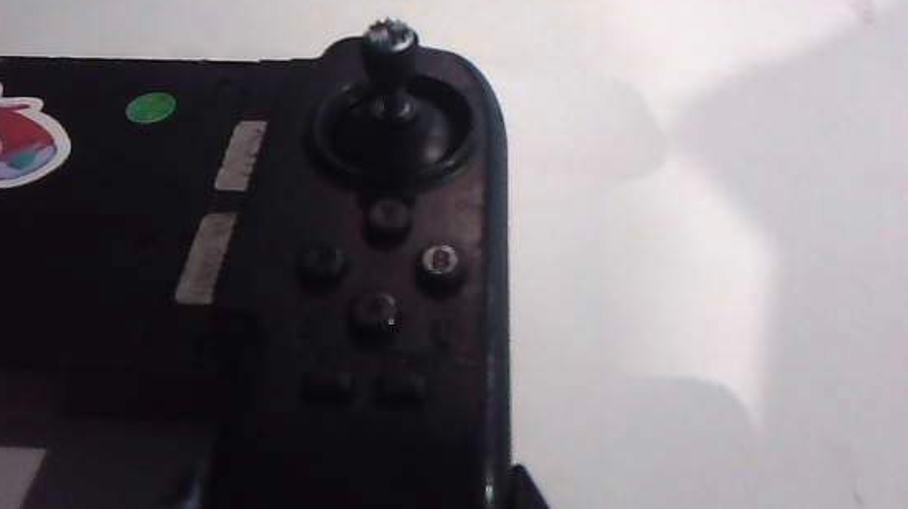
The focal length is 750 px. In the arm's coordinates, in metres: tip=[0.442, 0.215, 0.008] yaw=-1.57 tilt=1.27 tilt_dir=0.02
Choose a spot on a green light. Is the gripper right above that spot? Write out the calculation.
Green light: at (154, 106)
Where the gripper would land: (354, 477)
Gap right in the picture ≈ -0.049 m
Gap up in the picture ≈ 0.079 m
Picture right, in the arm's axes = (cos(yaw), sin(yaw)) = (cos(-1.57), sin(-1.57)) = (0.001, -1.000)
Picture up, in the arm's axes = (-sin(yaw), cos(yaw)) = (1.000, 0.001)
Move = gap right × picture right + gap up × picture up = -0.049 × (0.001, -1.000) + 0.079 × (1.000, 0.001) = (0.079, 0.049) m
Target = tip + move = (0.442, 0.215) + (0.079, 0.049) = (0.521, 0.264) m
Distance to move = √(0.079² + 0.049²) = 0.093 m
Lined up (within 0.02 m)? 0.093 ≥ 0.02, so no
